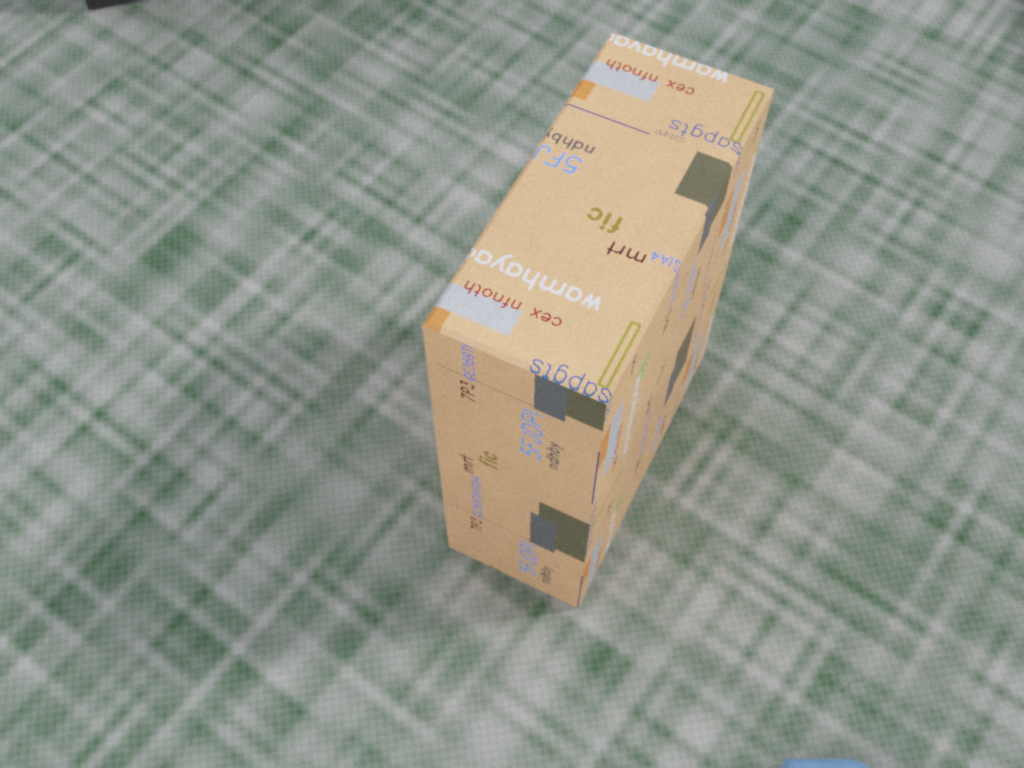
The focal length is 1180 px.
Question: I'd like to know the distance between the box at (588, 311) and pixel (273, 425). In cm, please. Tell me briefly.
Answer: Roughly 11.4 cm.

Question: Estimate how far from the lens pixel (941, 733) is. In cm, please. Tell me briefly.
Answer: Its depth is about 23.6 cm.

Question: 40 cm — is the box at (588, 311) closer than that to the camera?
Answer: Yes.

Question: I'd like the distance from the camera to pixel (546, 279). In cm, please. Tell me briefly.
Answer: About 18.4 cm.

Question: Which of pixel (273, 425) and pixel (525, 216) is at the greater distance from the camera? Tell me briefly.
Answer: Pixel (273, 425) is more distant.

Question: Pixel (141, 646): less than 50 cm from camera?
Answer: Yes.

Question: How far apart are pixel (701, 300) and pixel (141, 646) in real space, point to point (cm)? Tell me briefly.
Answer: Somewhere around 13.5 cm.

